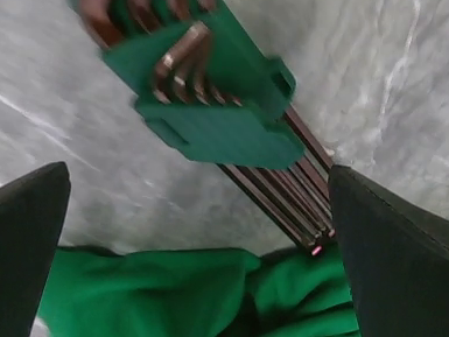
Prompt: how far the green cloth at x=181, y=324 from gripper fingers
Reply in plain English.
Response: Close to 10.8 centimetres.

